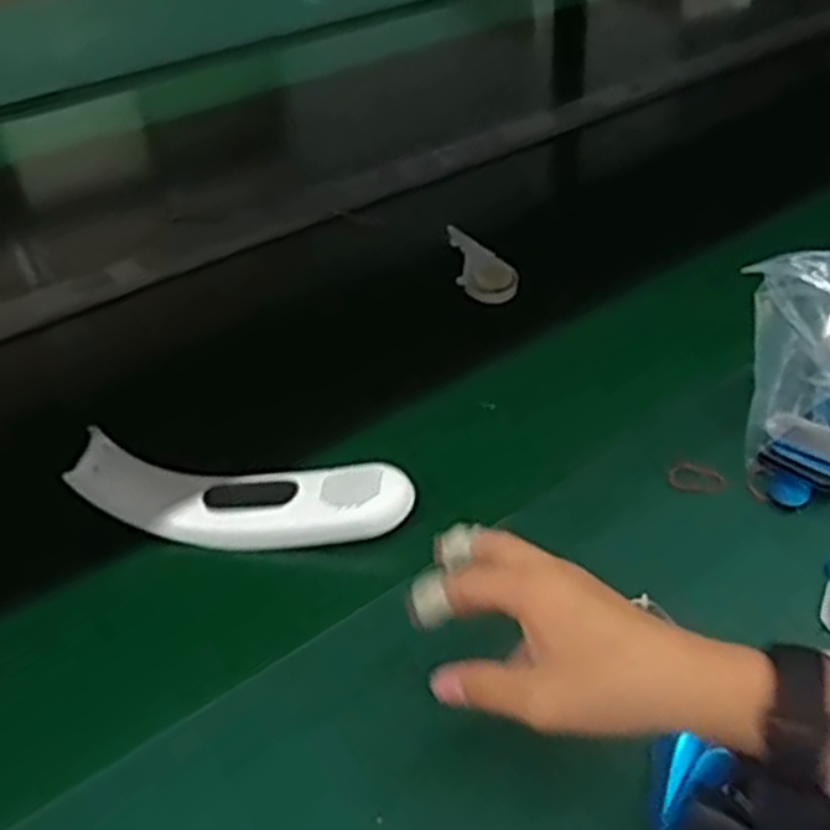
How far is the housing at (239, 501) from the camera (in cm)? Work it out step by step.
Edge pixels: (61, 477), (406, 519)
True span ≈ 21.3 cm
Span in the image = √((406 − 61)² + (519 − 477)²) = 348 px
Focal length ≈ 930 px
Distance = focal length × true span ÷ span in the image = 930 × 21.3 ÷ 348 = 56.9 cm
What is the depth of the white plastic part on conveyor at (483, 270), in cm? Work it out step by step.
Edge pixels: (446, 229), (519, 284)
True span ≈ 7.9 cm
Span in the image = √((519 − 446)² + (284 − 229)²) = 91 px
Distance = focal length × true span ÷ span in the image = 930 × 7.9 ÷ 91 = 80.7 cm
